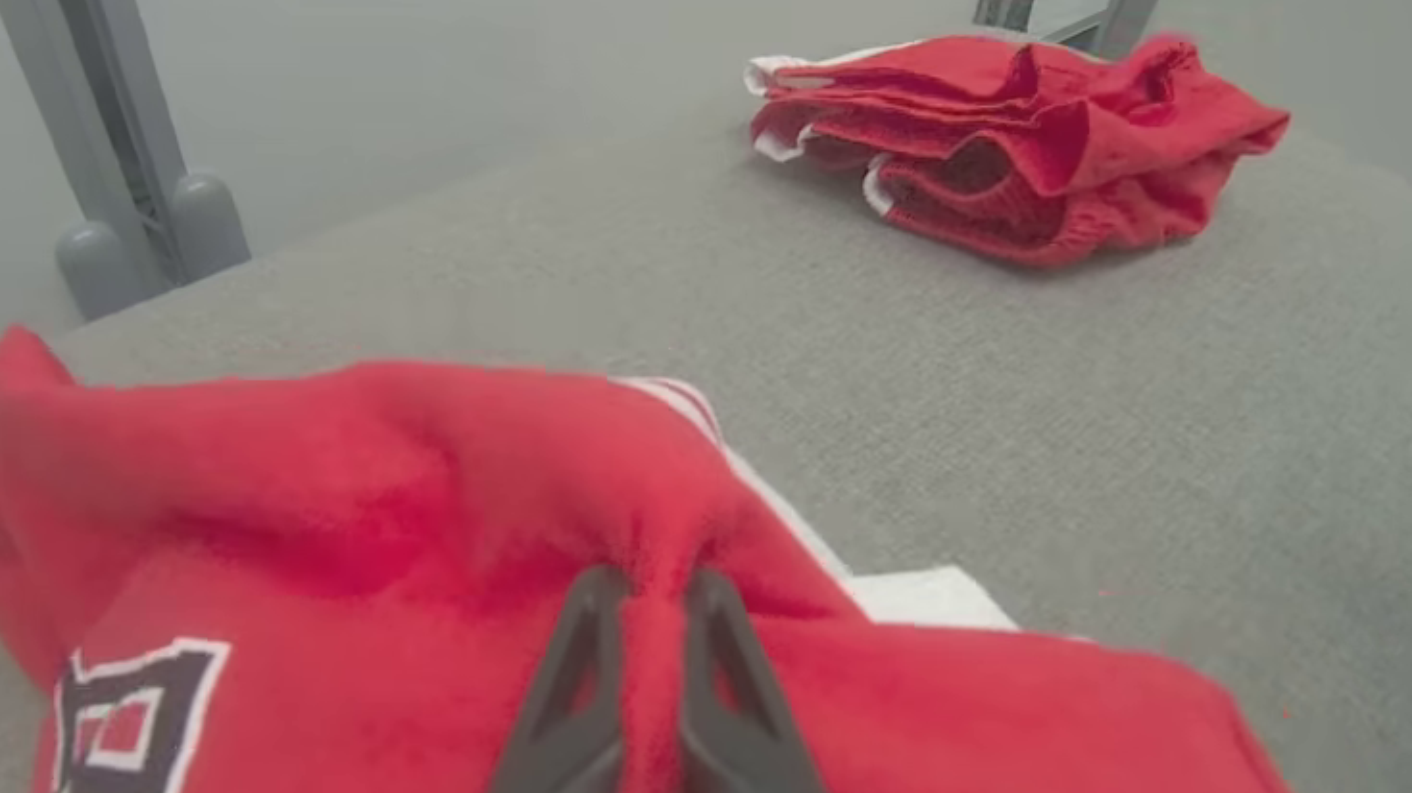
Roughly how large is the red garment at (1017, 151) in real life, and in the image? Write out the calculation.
True span ≈ 19.0 cm
Opposite edges: (757, 149), (1250, 154)
Span in pixels = √((1250 − 757)² + (154 − 149)²) = 493 px
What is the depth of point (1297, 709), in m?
0.227
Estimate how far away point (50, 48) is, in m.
0.493
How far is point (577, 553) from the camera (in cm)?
12.0
